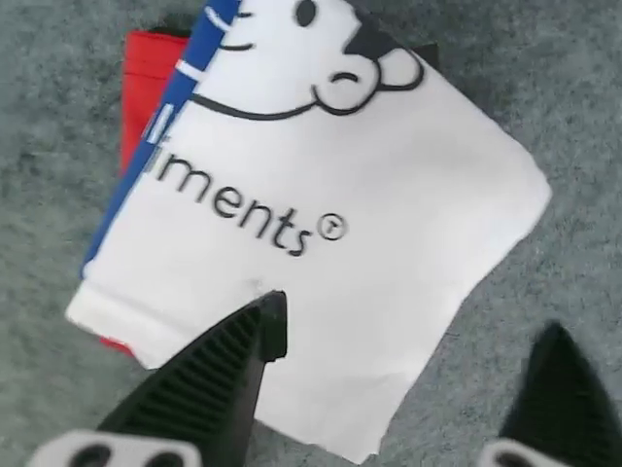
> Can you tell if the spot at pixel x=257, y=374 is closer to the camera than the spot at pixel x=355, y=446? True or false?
True.
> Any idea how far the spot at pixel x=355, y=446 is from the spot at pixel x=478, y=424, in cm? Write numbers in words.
Fifteen centimetres.
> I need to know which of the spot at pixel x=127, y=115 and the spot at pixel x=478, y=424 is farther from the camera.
The spot at pixel x=478, y=424.
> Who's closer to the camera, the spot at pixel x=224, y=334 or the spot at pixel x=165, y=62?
The spot at pixel x=224, y=334.
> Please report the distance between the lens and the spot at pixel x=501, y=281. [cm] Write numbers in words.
Twenty-eight centimetres.
